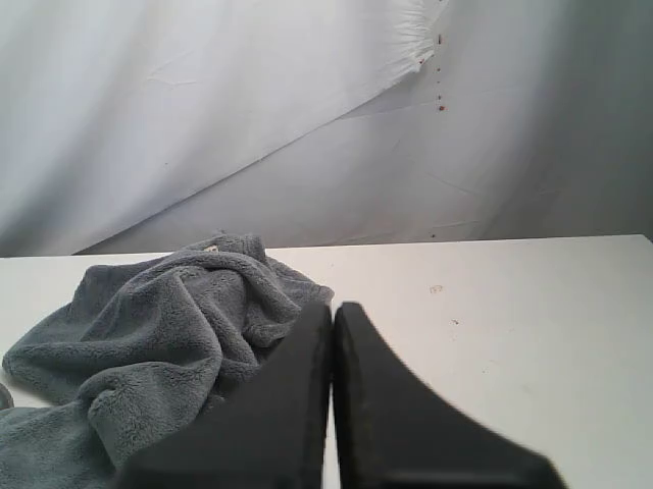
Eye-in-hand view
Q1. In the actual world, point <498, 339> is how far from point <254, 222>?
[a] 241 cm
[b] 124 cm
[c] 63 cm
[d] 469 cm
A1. c

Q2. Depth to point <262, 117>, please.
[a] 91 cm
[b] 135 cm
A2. a

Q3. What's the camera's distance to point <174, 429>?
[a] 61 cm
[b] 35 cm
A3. b

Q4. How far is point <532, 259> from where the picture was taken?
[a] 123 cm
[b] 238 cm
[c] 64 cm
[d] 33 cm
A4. c

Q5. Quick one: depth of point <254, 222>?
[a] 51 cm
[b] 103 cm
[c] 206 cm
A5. b

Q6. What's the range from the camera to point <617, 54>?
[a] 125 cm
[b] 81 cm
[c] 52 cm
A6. b

